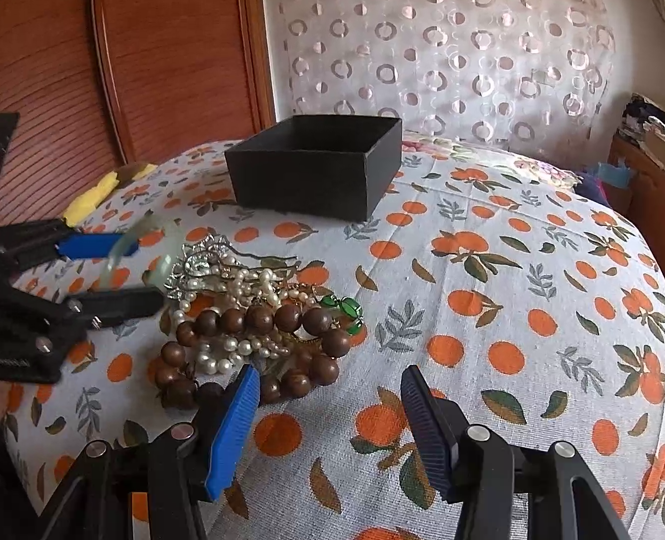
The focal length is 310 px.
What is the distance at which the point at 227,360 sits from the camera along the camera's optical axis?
143 mm

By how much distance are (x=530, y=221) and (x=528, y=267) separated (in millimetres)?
73

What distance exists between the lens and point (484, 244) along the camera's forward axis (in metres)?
0.21

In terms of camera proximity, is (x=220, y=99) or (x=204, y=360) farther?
(x=220, y=99)

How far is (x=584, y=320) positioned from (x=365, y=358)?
0.15m

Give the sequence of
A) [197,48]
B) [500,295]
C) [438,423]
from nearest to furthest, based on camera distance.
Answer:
[438,423]
[500,295]
[197,48]

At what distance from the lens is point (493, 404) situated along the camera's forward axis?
0.392ft

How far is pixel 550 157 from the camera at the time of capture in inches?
63.15

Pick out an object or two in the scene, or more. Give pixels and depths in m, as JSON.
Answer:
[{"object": "brown beads", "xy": [259, 319], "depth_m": 0.141}, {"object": "woven printed bedcover", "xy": [507, 308], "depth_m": 0.163}, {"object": "black box", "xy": [316, 168], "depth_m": 0.220}]

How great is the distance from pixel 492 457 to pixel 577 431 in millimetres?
97

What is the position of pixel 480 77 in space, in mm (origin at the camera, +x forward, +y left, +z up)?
(1522, -933, 1256)

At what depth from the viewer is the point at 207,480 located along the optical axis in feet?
0.18

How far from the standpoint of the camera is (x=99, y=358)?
0.15 meters

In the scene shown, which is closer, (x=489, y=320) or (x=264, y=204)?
(x=489, y=320)

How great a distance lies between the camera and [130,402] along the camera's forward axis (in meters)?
0.13

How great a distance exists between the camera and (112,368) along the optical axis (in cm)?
14.7

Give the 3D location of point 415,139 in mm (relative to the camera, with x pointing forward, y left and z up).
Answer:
(1238, -362, 578)

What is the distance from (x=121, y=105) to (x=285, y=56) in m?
1.68
